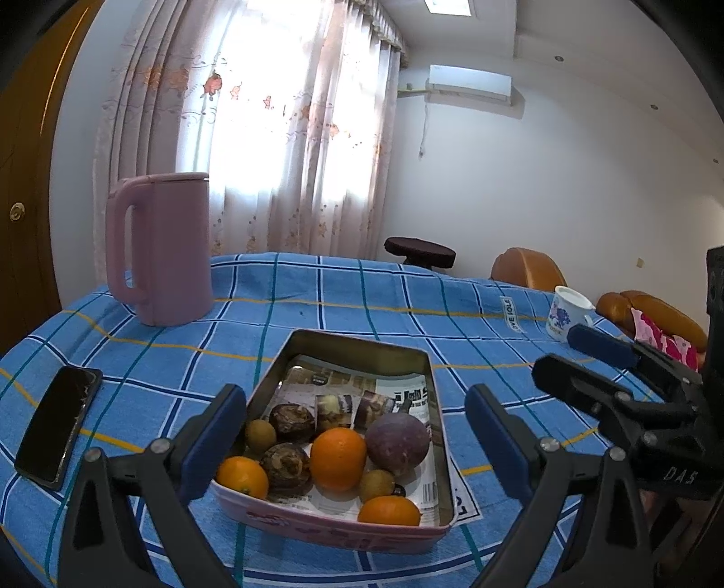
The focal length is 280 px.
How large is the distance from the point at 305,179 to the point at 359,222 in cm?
84.5

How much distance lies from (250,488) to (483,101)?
3.014m

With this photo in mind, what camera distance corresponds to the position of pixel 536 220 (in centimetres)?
208.0

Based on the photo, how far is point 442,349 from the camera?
0.384 meters

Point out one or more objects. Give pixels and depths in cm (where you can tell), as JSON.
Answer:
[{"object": "purple passion fruit", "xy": [397, 442], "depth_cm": 17.3}, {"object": "black phone", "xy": [58, 424]}, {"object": "pink kettle", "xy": [160, 248], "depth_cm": 29.7}, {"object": "pink metal tin", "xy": [344, 535], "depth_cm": 12.0}]

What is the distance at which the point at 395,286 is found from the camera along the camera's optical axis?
0.501m

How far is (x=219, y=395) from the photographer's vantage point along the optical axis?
95mm

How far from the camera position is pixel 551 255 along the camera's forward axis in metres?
2.111

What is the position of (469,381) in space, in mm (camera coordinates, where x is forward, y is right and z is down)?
(319, 146, 91)

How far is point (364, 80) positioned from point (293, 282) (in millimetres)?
2085

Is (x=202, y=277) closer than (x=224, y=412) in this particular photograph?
No

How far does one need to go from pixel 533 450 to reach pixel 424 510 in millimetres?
143

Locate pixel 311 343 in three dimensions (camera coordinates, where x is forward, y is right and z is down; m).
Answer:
(0.303, -0.047, 0.037)

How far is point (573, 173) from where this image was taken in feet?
5.740

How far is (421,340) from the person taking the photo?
40.2 cm

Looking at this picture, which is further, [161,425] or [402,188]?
[402,188]

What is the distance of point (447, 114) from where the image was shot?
2069 millimetres

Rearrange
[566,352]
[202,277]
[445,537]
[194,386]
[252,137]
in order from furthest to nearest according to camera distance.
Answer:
[252,137]
[566,352]
[202,277]
[194,386]
[445,537]
